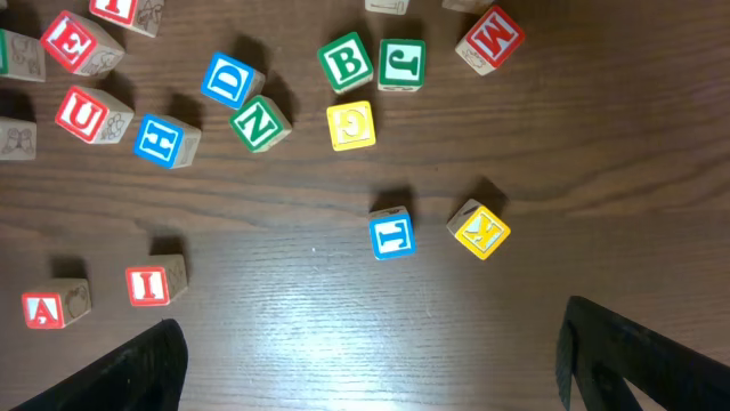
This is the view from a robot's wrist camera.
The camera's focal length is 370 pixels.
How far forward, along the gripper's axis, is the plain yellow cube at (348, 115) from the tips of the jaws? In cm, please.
18.4 cm
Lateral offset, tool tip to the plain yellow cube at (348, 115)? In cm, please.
left by 1.0 cm
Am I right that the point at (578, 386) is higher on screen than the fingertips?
no
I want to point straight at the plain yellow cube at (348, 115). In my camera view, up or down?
up
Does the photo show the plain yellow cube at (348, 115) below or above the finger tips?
above
